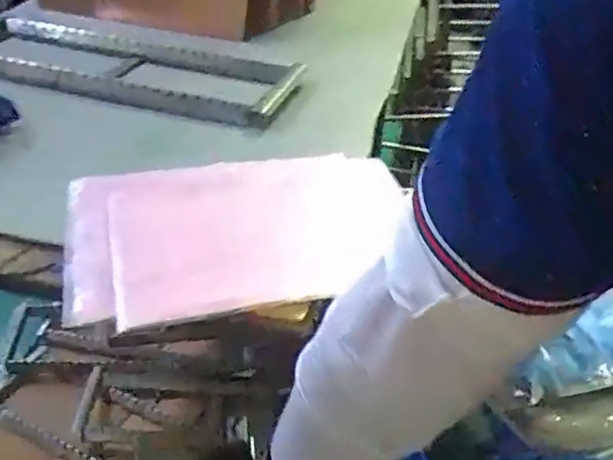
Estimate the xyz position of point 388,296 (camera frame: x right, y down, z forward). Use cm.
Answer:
(3.9, 3.2, 29.5)

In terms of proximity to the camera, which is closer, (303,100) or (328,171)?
(328,171)

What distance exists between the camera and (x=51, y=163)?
0.792m

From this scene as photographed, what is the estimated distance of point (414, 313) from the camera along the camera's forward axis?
277 millimetres

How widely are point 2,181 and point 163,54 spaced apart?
36.2cm

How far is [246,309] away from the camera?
1.708 ft

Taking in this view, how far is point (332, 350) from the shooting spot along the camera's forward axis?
0.337m

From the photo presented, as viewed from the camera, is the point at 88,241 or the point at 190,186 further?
the point at 190,186

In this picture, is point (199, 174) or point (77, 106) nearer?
point (199, 174)

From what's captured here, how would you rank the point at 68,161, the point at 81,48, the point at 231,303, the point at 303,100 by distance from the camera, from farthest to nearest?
the point at 81,48 > the point at 303,100 > the point at 68,161 > the point at 231,303

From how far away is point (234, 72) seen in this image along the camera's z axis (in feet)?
3.114

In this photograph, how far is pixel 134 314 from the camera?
49.0cm

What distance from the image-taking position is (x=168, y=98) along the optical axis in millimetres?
826

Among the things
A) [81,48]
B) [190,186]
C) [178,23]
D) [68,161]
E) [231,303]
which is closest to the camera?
[231,303]

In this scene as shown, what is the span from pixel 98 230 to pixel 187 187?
0.369 ft

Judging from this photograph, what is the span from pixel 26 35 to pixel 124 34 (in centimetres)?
16.8

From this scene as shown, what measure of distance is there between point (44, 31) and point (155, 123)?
16.16 inches

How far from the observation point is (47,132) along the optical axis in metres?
0.784

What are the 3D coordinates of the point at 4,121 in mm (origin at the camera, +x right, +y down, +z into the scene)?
(-376, -135, 761)

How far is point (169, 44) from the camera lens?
1.057 meters

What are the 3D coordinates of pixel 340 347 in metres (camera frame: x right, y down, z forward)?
(0.018, 0.063, 0.332)

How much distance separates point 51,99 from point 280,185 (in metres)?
0.366

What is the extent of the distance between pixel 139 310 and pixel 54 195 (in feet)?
1.358
